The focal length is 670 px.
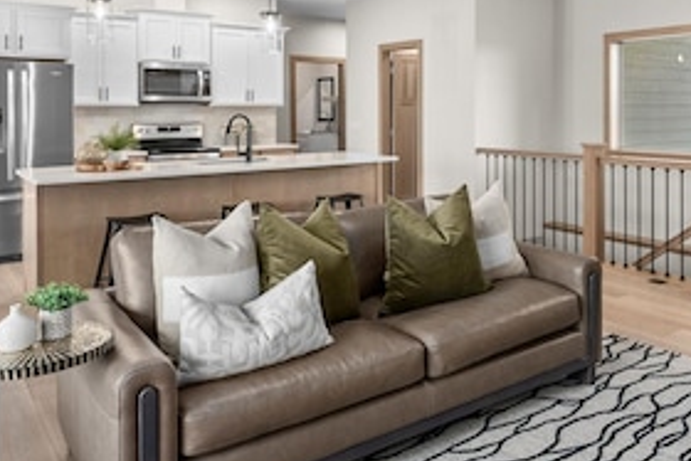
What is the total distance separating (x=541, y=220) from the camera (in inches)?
265

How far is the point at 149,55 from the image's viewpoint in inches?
263

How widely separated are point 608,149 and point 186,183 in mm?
3614

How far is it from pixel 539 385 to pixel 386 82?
17.2 feet

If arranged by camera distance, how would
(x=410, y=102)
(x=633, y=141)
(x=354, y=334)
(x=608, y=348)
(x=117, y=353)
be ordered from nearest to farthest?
(x=117, y=353) < (x=354, y=334) < (x=608, y=348) < (x=633, y=141) < (x=410, y=102)

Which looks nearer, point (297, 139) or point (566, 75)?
point (566, 75)

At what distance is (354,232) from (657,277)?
117 inches

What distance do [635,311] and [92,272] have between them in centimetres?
354

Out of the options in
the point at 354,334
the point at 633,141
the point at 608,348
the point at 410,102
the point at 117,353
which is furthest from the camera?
the point at 410,102

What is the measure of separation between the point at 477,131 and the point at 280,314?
4.45 meters

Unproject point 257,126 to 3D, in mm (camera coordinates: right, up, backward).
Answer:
(-978, 1239, -7880)

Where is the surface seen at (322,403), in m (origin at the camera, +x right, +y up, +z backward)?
(-0.06, -0.55, -2.36)

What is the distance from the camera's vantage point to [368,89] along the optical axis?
7.81 m

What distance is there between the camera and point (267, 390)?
88.9 inches

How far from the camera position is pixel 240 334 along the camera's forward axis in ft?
7.68

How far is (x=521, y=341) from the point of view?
2.87m

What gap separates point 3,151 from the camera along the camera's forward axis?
237 inches

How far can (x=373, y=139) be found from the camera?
7825 millimetres

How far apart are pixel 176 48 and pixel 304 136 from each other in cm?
273

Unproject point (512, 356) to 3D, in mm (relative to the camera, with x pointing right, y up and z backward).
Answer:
(712, -513, -2864)

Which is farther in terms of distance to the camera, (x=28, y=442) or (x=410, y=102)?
(x=410, y=102)

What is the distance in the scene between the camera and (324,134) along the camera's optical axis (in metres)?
9.38

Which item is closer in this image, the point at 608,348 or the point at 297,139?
the point at 608,348
